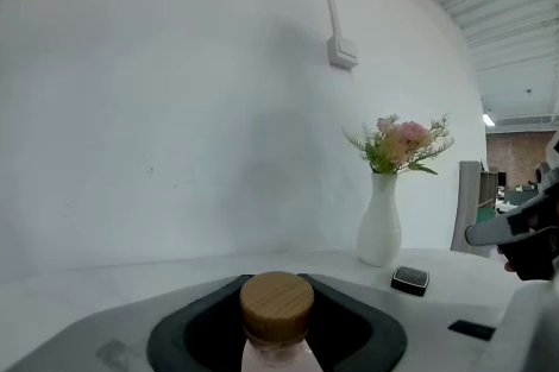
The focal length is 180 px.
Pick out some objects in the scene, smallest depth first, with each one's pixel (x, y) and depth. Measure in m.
- small black box: [412, 281], 0.242 m
- pink flower bouquet: [395, 147], 0.280 m
- white vase: [380, 237], 0.325 m
- white wall outlet box: [343, 52], 0.424 m

